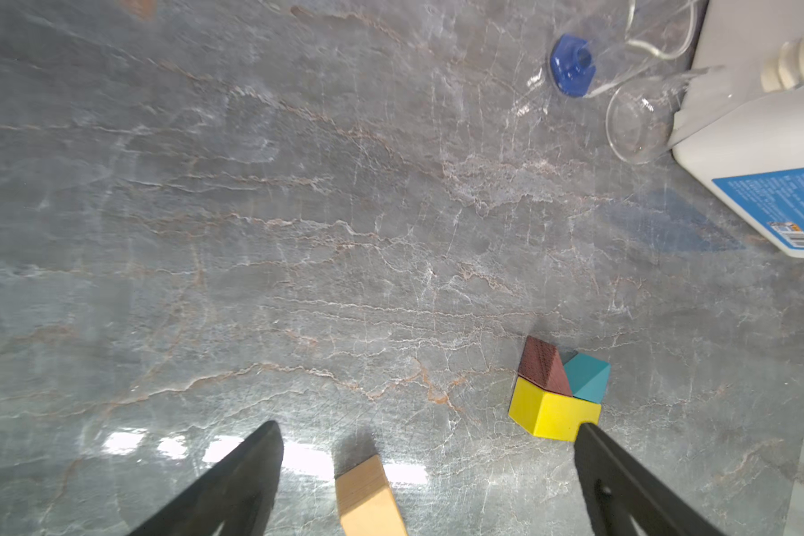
How would the gripper need to translate, in its own coordinates, for its tips to touch the blue label at pixel (780, 201)? (Unit: cm) Leave out the unit. Count right and down and forward as positive. Answer: (+33.2, -1.4, +21.4)
